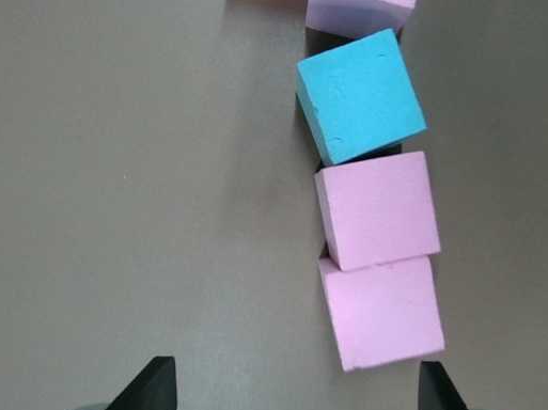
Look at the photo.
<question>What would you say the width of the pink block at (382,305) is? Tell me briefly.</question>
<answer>Looks like 6.2 cm.</answer>
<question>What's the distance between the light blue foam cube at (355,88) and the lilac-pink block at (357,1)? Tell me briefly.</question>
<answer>5.2 cm or so.</answer>
